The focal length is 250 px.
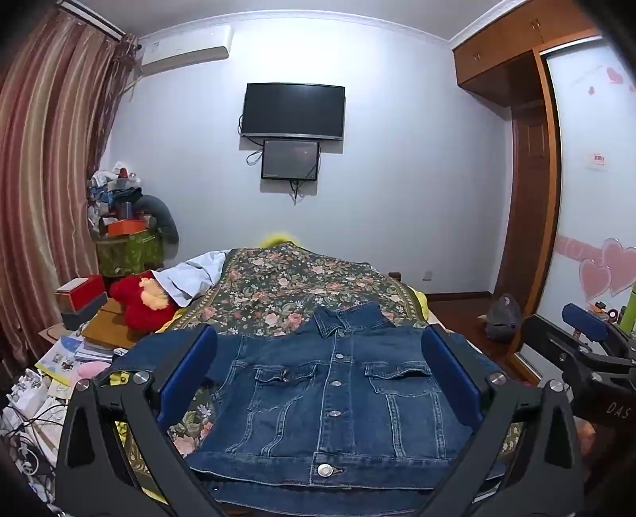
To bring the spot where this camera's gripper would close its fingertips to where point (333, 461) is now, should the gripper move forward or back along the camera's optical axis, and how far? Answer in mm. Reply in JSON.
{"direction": "forward", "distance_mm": 64}

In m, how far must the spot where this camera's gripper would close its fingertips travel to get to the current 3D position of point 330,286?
0.709

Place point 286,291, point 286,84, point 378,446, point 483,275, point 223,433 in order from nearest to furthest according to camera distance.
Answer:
point 378,446 → point 223,433 → point 286,291 → point 286,84 → point 483,275

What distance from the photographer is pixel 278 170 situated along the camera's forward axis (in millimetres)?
1627

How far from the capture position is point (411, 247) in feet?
6.414

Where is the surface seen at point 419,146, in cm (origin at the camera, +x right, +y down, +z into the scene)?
(82.2, -88.6, 172.4)

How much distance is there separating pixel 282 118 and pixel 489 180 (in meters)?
1.933

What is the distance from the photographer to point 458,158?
5.792 feet

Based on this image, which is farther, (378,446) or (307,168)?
(307,168)

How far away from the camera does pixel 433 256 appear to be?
199.7cm

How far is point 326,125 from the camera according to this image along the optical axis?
1580 mm

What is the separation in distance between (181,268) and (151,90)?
1.812m

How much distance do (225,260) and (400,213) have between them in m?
1.404

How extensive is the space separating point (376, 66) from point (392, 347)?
2.040m

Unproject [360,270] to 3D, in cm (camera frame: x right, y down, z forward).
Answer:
(17.8, 6.0, 103.7)

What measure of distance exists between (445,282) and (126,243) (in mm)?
2655

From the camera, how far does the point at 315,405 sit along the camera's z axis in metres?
0.309

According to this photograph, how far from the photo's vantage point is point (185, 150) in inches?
62.00

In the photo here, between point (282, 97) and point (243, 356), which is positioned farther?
point (282, 97)

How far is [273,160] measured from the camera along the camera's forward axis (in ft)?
5.264

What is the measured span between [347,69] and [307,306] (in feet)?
5.992

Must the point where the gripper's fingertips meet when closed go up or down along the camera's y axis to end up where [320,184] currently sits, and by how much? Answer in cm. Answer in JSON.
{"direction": "up", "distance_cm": 56.5}

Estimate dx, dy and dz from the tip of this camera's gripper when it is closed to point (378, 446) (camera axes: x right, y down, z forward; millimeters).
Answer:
(71, 191, 88)

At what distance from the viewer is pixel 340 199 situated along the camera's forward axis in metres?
1.796

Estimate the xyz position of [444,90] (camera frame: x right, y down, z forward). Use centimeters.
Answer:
(112.0, -146.9, 159.0)

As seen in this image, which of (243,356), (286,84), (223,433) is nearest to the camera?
(223,433)

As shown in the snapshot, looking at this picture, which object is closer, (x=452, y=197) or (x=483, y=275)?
(x=452, y=197)
